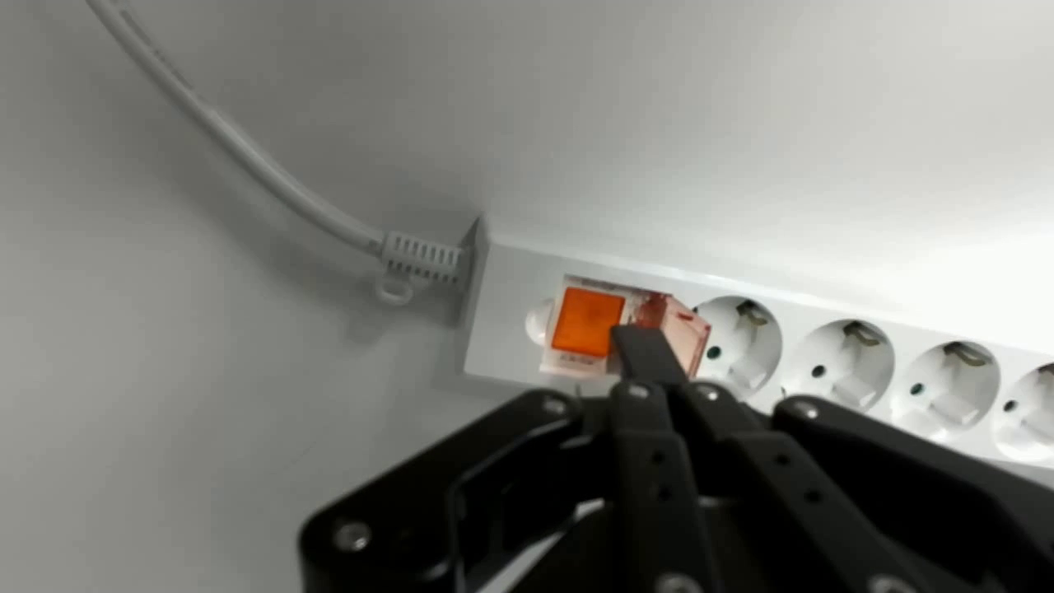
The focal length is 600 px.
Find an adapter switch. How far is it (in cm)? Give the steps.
Pixel: (589, 320)
Opposite edges: (580, 355), (595, 291)
Span in the image = sqrt((595 - 580)**2 + (355 - 291)**2) = 66 px
True span ~ 2.2 cm
Distance = focal length * true span / span in the image = 600 * 2.2 / 66 = 20.0 cm
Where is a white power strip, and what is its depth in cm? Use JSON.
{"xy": [503, 329], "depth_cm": 19.4}
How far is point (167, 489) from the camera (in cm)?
24.0
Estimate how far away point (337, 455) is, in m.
0.243
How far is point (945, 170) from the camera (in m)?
0.230
